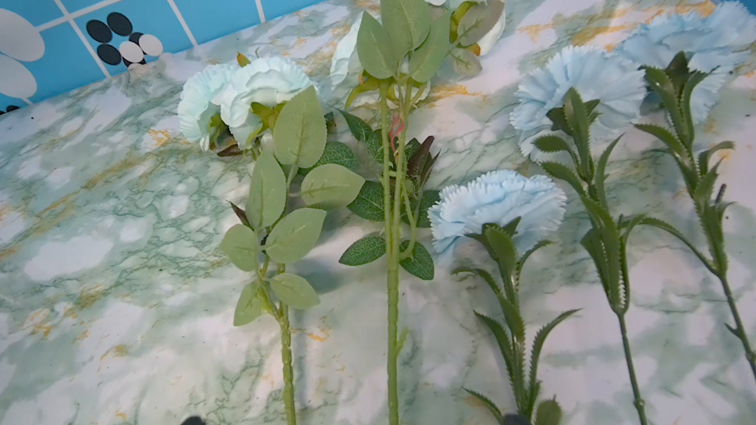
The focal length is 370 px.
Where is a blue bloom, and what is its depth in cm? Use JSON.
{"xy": [501, 195], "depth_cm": 18.9}
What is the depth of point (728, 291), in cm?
18.1
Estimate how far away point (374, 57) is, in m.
0.260
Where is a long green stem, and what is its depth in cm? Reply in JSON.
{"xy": [638, 400], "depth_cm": 17.6}
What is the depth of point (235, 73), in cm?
30.0
